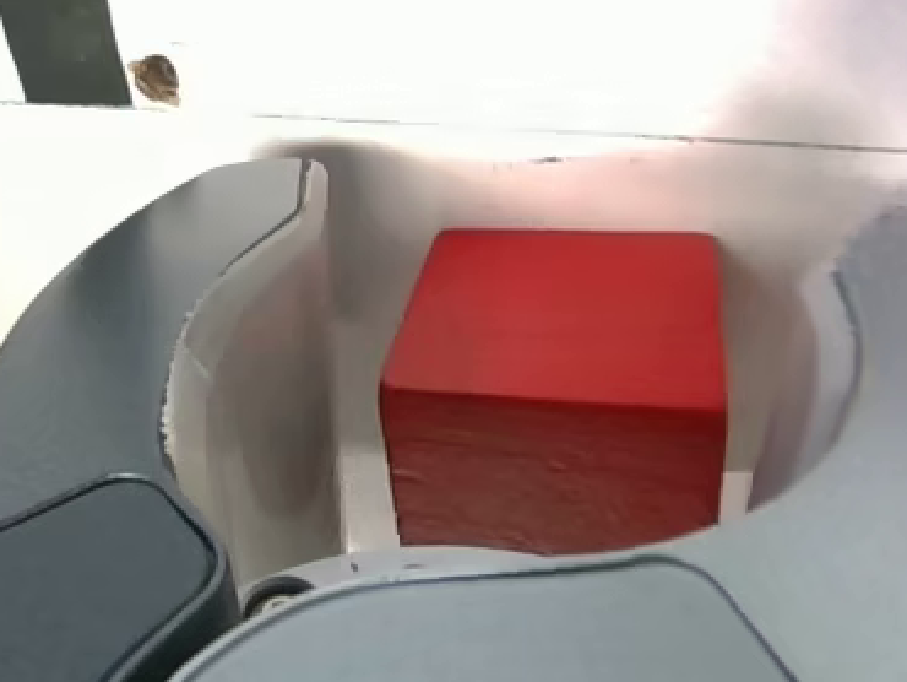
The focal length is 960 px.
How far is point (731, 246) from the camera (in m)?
0.14
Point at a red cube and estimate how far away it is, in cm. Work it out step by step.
Location: (552, 383)
Edge pixels: (381, 392), (724, 392)
Size in the image = 724 - 381 = 343 px
Real size ≈ 4.0 cm
Depth = focal length · real size / size in the image = 960 · 4.0 / 343 = 11.2 cm
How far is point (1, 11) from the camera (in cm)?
15.1
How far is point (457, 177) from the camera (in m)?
0.14
